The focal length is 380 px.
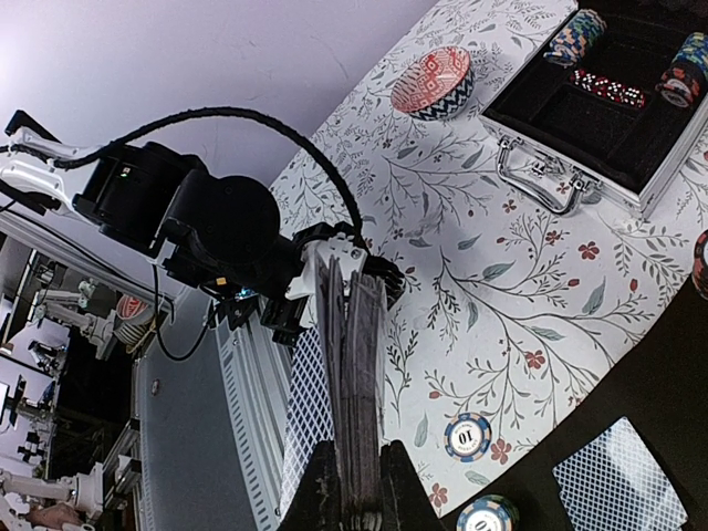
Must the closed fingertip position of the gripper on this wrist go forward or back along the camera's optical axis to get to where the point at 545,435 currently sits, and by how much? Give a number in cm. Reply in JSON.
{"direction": "forward", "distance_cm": 13.2}

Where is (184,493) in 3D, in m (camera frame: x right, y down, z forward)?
(-0.280, 0.374, 0.491)

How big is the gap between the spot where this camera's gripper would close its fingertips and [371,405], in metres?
0.02

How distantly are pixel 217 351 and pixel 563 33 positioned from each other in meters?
0.66

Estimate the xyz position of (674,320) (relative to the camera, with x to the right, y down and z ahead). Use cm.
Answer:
(21.5, 3.8, 19.0)

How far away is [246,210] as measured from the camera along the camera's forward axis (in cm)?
22.8

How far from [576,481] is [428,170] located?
35.3 centimetres

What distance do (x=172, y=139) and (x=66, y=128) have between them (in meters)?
0.23

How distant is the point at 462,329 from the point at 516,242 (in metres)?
0.09

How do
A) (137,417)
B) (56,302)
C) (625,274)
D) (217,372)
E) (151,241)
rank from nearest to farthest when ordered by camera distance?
1. (625,274)
2. (151,241)
3. (217,372)
4. (137,417)
5. (56,302)

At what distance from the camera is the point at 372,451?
0.08 m

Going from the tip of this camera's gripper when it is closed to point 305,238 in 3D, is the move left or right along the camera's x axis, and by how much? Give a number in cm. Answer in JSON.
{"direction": "left", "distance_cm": 4.7}

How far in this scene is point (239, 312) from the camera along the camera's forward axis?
572 millimetres

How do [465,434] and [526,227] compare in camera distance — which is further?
[526,227]

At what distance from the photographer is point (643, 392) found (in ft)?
0.61

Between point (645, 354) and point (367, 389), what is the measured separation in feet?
0.72

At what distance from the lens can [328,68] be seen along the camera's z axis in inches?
27.31

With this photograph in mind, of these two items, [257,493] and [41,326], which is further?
[41,326]

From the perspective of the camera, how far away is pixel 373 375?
0.09 m

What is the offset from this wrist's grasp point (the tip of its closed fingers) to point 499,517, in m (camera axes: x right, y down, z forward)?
(0.090, 0.110, 0.099)

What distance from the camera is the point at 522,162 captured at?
340mm

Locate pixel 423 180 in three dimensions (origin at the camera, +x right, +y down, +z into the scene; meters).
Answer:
(0.078, -0.097, 0.429)

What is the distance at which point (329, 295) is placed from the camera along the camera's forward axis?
10.4cm

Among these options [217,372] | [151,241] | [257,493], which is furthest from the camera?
[217,372]

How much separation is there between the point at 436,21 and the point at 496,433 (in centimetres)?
66.6

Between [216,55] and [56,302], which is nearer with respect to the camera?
[216,55]

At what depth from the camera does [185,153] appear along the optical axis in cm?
68.8
